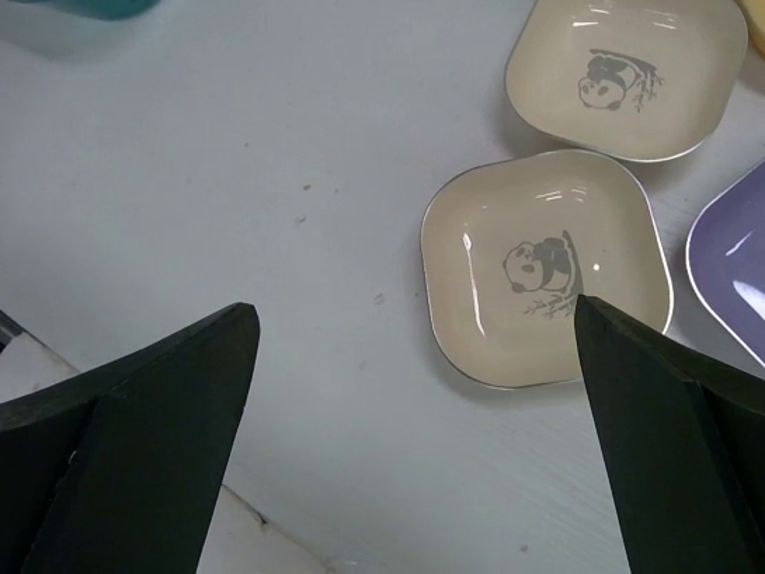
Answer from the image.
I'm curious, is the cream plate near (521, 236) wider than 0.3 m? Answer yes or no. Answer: no
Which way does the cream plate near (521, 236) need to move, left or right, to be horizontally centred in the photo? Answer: left
